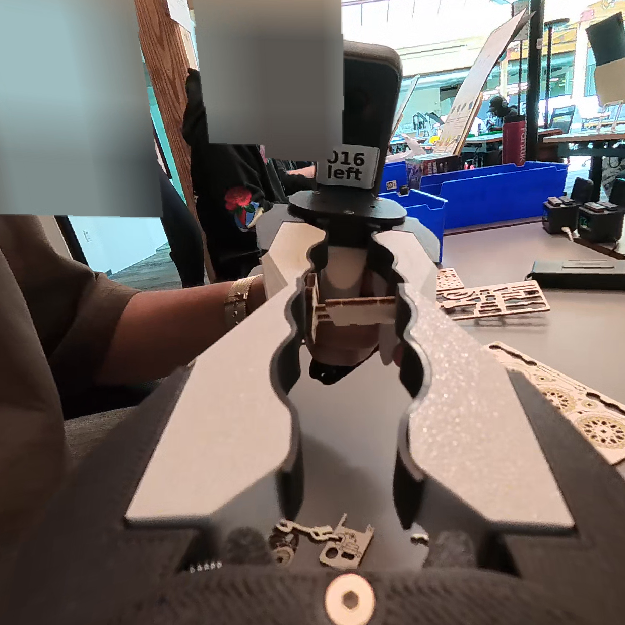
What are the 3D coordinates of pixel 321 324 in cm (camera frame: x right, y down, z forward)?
(0.8, 0.8, 25.0)

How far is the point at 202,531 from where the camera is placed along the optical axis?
63mm

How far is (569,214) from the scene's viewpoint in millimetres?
686

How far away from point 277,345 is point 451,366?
4.2 cm

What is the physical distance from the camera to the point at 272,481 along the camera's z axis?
0.07 m

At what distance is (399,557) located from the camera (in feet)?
0.70

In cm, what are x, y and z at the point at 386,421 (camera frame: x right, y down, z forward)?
(6.1, 8.8, 31.8)

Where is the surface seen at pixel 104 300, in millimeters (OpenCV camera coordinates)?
(-190, -11, 402)

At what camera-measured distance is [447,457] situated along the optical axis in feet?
0.23

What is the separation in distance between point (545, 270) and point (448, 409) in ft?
1.67

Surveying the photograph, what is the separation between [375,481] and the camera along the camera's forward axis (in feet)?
0.87

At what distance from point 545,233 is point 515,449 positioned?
0.79 m

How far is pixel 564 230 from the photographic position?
687 mm

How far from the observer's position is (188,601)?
0.167 ft

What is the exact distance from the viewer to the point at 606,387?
11.86 inches
